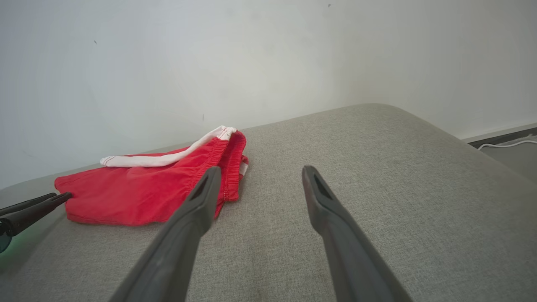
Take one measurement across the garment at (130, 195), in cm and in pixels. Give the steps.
Physical size ≈ 24.1 cm
Opposite edges: (67, 212), (247, 164)
Size in pixels = sqrt((247 - 67)^2 + (212 - 164)^2) = 186 px
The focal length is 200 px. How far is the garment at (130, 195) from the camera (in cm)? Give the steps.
Distance = focal length * physical size / size in pixels = 200 * 24.1 / 186 = 25.9 cm
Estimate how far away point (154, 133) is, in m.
0.568
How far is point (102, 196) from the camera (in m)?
0.269
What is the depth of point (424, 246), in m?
0.163
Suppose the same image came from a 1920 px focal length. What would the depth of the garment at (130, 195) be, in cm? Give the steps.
Distance = focal length * physical size / size in pixels = 1920 * 24.1 / 186 = 248.8 cm
